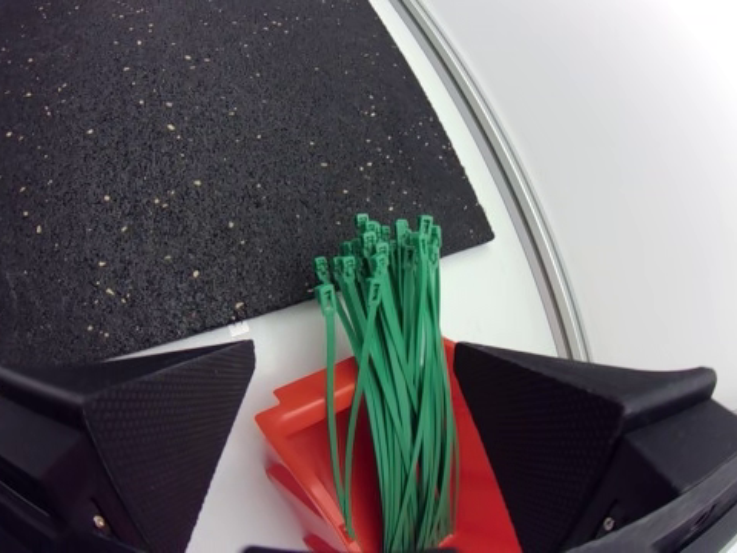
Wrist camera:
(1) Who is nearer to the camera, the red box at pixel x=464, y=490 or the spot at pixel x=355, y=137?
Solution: It looks like the red box at pixel x=464, y=490 is nearer.
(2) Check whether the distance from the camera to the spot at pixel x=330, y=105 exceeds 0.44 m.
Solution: No.
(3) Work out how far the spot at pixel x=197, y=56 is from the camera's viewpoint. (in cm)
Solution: Maybe 26.1 cm.
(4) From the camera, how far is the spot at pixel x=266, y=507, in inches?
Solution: Its depth is about 8.3 in.
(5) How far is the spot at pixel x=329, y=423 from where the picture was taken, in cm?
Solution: About 19.4 cm.
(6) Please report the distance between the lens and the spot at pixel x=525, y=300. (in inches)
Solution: Around 17.1 in.
